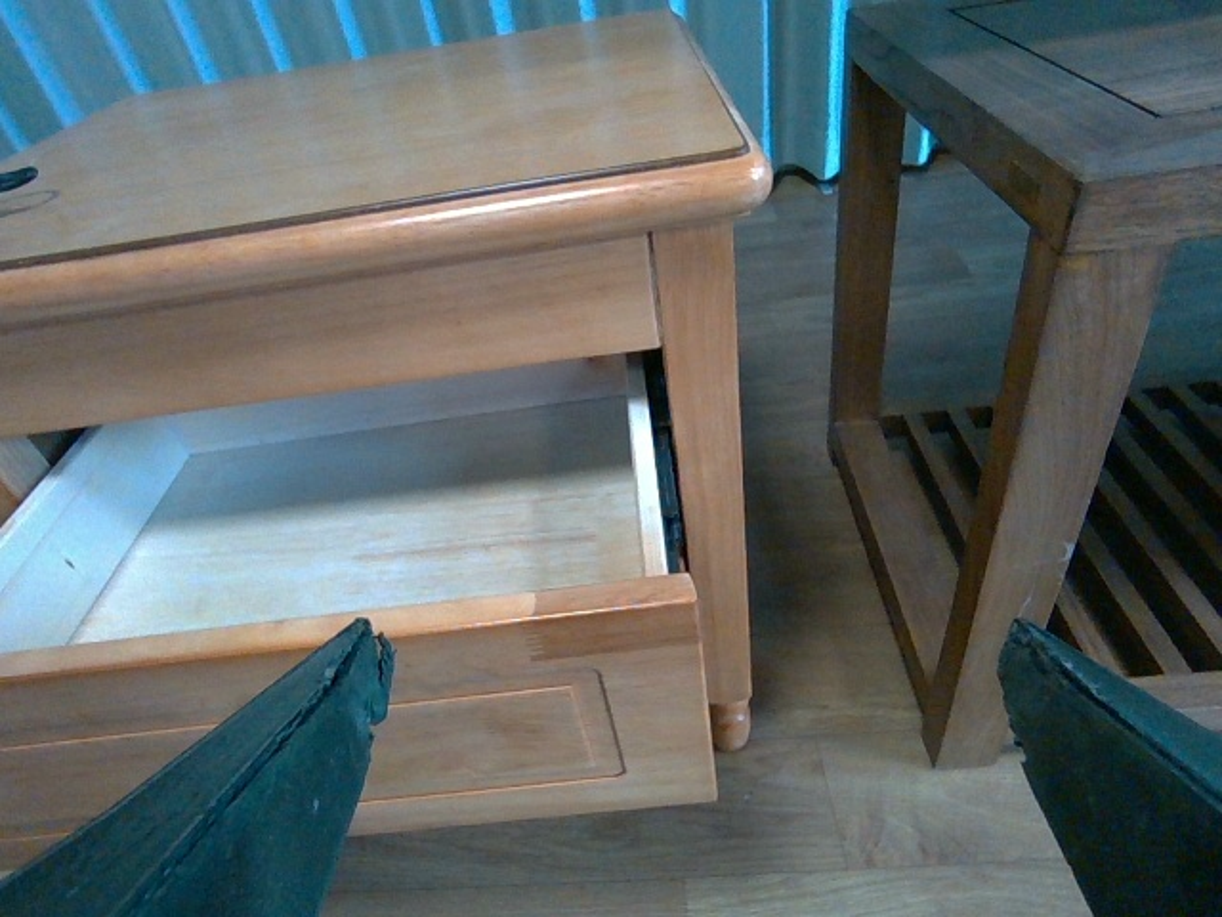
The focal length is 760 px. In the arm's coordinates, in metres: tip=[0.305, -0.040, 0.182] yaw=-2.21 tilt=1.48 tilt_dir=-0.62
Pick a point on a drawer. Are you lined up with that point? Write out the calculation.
Drawer: at (478, 514)
Where the gripper would land if lowered vertically: below the picture
Offset right in the picture ≈ -0.123 m
Offset up in the picture ≈ 0.293 m
Picture right, in the arm's axes = (cos(yaw), sin(yaw)) = (cos(-2.21), sin(-2.21)) = (-0.597, -0.803)
Picture up, in the arm's axes = (-sin(yaw), cos(yaw)) = (0.803, -0.597)
Move = offset right × picture right + offset up × picture up = -0.123 × (-0.597, -0.803) + 0.293 × (0.803, -0.597) = (0.309, -0.076) m
Target = tip + move = (0.305, -0.040) + (0.309, -0.076) = (0.614, -0.116) m
Distance to move = √(0.309² + (-0.076)²) = 0.318 m
Lined up (within 0.02 m)? 0.318 ≥ 0.02, so no
